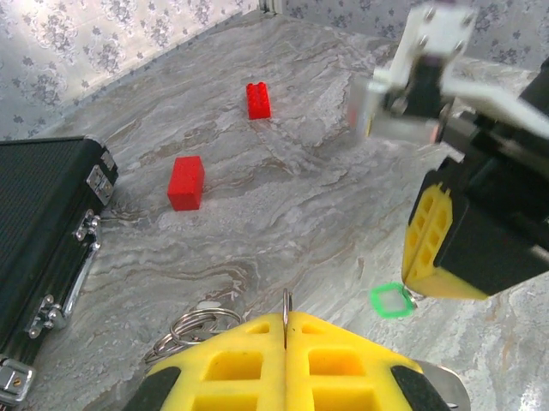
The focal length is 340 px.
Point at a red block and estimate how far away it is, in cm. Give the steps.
Position in the image: (187, 175)
Opposite edges: (182, 210), (189, 156)
Apparent size = √((189 − 182)² + (210 − 156)²) = 54 px
Physical size ≈ 6.4 cm
Distance = focal length × physical size / apparent size = 340 × 6.4 / 54 = 40.3 cm
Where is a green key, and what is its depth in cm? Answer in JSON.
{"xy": [397, 299], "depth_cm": 22.6}
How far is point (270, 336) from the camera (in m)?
0.076
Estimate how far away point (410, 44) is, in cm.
12.9
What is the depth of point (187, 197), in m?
0.367
